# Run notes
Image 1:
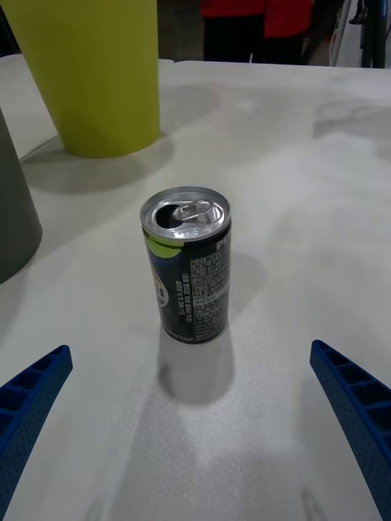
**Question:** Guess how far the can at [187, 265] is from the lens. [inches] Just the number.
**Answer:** 7.1

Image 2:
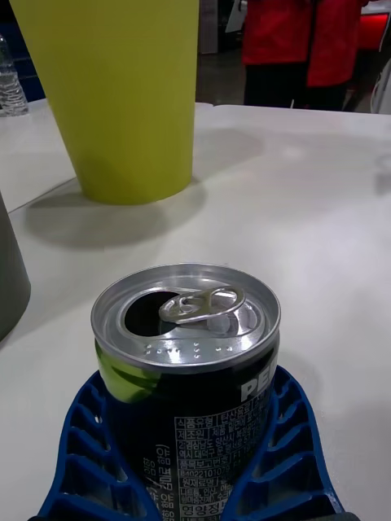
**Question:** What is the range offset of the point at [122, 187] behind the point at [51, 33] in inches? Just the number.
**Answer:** 3.9

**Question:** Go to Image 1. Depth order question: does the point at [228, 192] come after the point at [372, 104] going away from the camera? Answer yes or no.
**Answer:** no

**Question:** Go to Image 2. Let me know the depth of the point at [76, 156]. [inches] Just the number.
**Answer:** 15.0

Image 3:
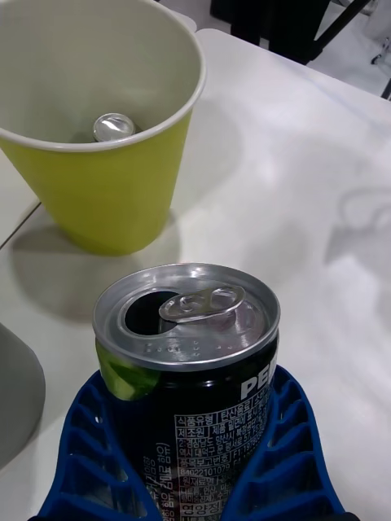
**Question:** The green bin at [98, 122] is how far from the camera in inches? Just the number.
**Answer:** 14.7

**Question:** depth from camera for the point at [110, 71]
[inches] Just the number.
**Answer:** 14.5

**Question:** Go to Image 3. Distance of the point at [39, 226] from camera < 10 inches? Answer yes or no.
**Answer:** no

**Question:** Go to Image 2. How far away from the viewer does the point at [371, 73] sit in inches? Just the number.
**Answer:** 45.9

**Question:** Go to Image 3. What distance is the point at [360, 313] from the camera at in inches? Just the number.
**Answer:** 17.3

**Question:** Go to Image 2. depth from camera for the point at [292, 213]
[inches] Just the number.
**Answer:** 14.4

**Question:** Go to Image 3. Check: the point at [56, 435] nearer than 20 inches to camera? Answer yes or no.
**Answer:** yes

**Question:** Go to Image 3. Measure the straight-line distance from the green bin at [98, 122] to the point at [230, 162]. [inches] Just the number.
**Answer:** 9.1

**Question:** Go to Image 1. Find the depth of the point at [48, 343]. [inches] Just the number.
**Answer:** 9.7

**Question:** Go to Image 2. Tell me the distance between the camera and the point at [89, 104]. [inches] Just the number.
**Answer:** 12.7

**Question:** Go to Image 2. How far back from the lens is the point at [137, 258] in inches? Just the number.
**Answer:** 12.2

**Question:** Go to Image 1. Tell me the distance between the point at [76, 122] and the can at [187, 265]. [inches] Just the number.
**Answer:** 13.9

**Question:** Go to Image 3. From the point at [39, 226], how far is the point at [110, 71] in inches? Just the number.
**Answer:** 8.8

